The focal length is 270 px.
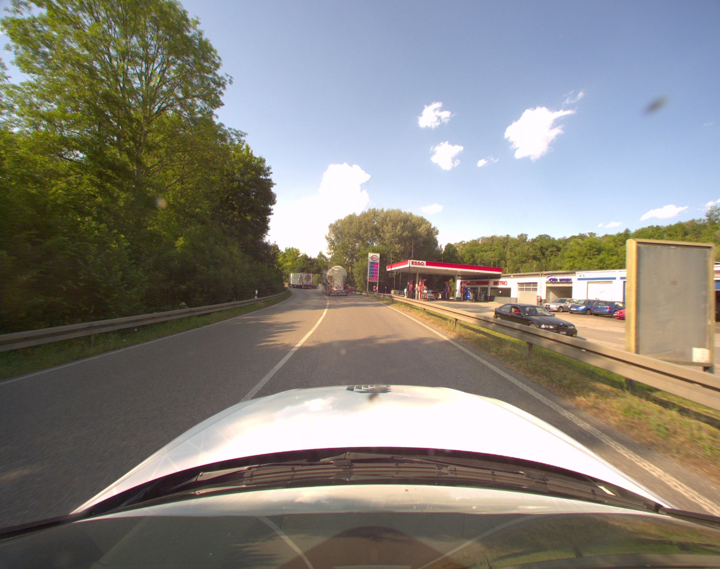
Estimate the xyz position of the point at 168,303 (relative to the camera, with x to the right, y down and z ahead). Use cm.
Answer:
(-1010, 105, 1385)

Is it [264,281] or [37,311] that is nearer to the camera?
[37,311]

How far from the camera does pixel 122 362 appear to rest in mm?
5447

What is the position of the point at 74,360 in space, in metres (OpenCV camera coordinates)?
(-6.17, 1.63, 5.72)

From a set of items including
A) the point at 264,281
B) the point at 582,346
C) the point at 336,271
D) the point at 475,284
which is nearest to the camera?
the point at 582,346

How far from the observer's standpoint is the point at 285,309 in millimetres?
17377

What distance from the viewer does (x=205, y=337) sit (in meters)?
8.00

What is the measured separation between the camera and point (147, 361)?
218 inches

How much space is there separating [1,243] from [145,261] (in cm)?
583

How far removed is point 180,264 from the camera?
16362mm

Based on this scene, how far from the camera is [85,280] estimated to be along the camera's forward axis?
772cm

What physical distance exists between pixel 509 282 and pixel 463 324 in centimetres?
3360

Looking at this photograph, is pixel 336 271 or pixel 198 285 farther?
pixel 336 271

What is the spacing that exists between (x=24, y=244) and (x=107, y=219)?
307 inches

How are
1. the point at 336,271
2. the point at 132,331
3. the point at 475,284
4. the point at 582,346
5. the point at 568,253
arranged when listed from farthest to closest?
the point at 568,253, the point at 475,284, the point at 336,271, the point at 132,331, the point at 582,346

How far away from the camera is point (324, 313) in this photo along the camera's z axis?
14330 mm

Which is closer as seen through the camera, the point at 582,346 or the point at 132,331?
the point at 582,346

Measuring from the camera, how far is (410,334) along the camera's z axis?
8047 mm

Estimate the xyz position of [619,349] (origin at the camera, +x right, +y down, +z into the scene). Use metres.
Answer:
(3.20, 0.83, 3.39)

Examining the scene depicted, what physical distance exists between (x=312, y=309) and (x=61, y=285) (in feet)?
35.4

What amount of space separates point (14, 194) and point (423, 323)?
38.6ft

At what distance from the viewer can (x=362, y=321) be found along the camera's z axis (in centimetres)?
1110

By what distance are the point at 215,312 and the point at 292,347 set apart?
8.56 m
